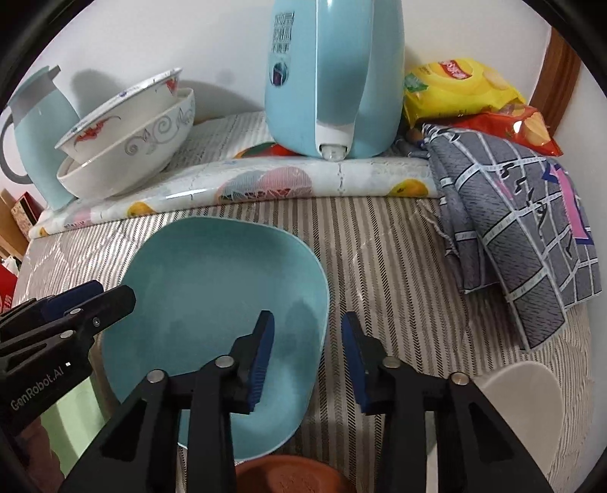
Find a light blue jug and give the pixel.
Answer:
[38,125]

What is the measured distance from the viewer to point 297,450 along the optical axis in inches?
4.12

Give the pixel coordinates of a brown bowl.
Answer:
[292,476]

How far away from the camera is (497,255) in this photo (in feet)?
0.386

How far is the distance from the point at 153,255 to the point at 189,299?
44mm

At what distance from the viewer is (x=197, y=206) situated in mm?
186

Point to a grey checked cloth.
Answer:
(516,235)

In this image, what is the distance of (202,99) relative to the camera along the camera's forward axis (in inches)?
10.29

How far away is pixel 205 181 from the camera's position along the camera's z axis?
6.89 inches

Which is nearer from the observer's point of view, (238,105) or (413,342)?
(413,342)

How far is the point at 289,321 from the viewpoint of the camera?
0.137 meters

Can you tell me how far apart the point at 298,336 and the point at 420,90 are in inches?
10.73

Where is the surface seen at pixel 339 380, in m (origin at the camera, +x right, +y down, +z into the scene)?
(0.019, 0.074, 0.127)

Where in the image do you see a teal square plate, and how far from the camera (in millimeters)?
(213, 296), 148 millimeters

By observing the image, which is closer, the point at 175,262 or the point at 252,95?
the point at 175,262

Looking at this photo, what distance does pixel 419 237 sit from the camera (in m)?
0.176

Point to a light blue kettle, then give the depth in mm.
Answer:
(334, 76), 100 mm

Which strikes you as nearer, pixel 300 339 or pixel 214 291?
pixel 300 339

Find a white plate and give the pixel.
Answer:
(524, 410)

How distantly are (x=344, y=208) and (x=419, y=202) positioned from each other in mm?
74

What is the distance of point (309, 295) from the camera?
0.134m

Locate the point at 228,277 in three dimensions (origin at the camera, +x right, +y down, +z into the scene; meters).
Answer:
(-0.055, 0.013, 0.152)

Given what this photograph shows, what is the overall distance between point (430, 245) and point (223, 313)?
0.542 feet
